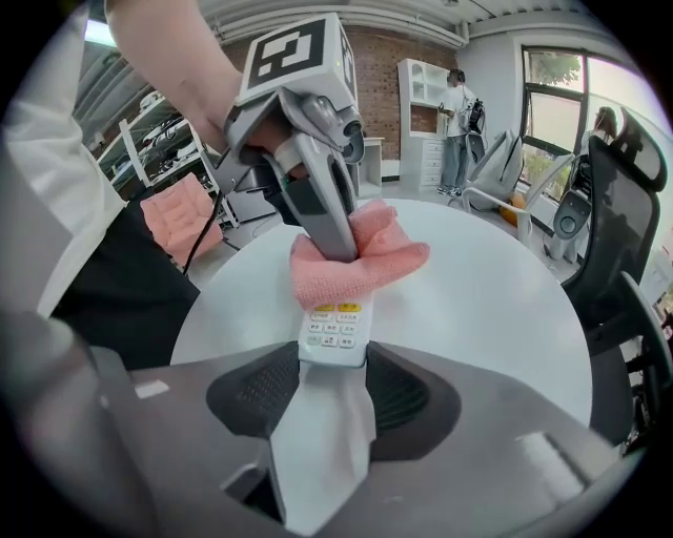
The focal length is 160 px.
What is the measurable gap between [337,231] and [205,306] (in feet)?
0.592

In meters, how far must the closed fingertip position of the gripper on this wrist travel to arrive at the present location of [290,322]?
0.048

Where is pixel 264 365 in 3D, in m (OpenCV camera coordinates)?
(-0.040, 0.052, 0.071)

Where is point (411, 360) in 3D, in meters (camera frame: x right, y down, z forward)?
(0.040, 0.052, 0.077)

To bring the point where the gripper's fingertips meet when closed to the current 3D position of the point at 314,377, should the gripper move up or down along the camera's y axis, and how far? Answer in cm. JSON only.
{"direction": "down", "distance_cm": 2.9}

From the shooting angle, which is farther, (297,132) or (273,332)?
(273,332)

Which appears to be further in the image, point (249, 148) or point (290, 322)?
point (290, 322)

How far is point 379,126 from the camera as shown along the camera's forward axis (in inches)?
74.53

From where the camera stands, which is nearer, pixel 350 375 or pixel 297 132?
pixel 297 132

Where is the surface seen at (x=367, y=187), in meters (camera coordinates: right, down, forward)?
(0.416, -1.201, 2.235)

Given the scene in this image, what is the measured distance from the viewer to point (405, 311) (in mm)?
129

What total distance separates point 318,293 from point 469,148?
8.284 ft

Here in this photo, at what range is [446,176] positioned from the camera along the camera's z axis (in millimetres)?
1858

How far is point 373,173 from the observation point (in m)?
2.172

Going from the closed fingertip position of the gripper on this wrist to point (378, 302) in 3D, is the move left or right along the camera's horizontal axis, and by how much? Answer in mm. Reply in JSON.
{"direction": "right", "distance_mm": 41}

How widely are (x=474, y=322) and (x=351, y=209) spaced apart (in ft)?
0.500

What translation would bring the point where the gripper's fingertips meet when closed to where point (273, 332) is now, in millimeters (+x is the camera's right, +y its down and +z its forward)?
(-52, 6, 24)

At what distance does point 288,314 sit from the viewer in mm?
142

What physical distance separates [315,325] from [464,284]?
0.484 ft

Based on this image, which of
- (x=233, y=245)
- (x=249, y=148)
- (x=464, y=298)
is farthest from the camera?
(x=233, y=245)

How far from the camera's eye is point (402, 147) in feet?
6.777

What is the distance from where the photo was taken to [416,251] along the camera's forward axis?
110mm

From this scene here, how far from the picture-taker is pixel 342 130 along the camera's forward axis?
109 millimetres

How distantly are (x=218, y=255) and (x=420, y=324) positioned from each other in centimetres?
225.2

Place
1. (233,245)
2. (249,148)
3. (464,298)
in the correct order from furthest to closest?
(233,245)
(464,298)
(249,148)

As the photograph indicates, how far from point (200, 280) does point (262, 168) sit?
2.055 metres

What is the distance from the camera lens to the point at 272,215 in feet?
6.942
